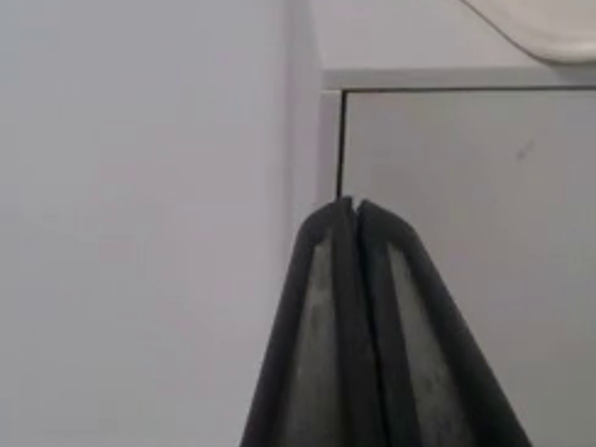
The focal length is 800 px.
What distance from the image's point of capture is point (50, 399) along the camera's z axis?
782 millimetres

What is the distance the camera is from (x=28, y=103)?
0.595m

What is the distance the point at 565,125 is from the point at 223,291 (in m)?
0.431

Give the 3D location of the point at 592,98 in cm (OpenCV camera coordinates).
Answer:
(12.1, -5.2, 33.0)

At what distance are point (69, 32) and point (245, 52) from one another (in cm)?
12.6

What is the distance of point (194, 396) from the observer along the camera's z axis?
79.4 cm

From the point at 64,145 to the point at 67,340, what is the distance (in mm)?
212

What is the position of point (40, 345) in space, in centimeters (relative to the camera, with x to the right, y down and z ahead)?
(-24.7, 11.6, 73.8)

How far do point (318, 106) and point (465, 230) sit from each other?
0.098 m

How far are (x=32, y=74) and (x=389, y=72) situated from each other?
36.0 cm

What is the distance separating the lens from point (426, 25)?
1.132 ft

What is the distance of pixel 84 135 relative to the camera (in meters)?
0.615

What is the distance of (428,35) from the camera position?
0.336 meters

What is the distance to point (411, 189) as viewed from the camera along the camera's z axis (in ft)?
1.137

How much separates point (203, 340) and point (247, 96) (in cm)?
25.8

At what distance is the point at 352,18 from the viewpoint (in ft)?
1.147

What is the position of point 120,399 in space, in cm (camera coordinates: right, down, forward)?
(-18.2, 17.9, 78.9)

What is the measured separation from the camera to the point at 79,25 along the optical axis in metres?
0.565
